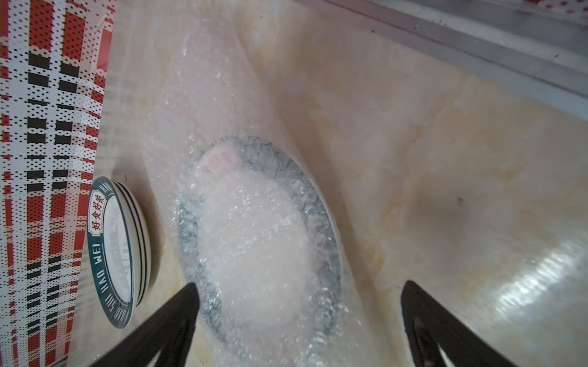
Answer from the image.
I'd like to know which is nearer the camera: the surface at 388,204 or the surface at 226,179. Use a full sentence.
From the camera's viewpoint, the closer of the surface at 388,204 and the surface at 226,179 is the surface at 388,204.
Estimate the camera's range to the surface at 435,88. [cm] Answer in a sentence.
The distance between the camera and the surface at 435,88 comes out to 11.0 centimetres.
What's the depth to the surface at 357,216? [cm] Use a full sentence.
Relative to the camera, the surface at 357,216 sits at a depth of 13.3 centimetres.
